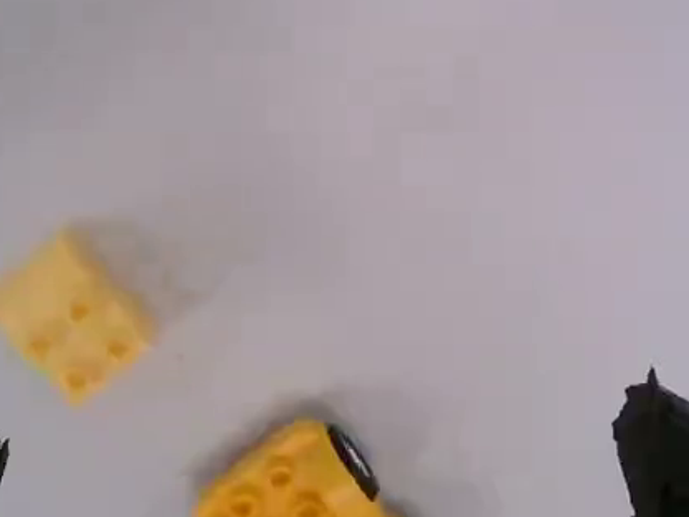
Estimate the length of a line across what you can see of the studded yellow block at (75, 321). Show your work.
True size ≈ 4.7 cm
Edges: (23, 262), (119, 370)
Size in the image = √((119 − 23)² + (370 − 262)²) = 144 px
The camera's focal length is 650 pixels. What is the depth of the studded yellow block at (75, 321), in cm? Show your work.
Distance = focal length × true size ÷ size in the image = 650 × 4.7 ÷ 144 = 21.2 cm
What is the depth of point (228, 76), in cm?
21.9
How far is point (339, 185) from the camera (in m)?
0.227
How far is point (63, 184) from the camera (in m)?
0.217
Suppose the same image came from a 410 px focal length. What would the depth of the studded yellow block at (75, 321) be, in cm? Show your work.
Distance = focal length × true size ÷ size in the image = 410 × 4.7 ÷ 144 = 13.4 cm
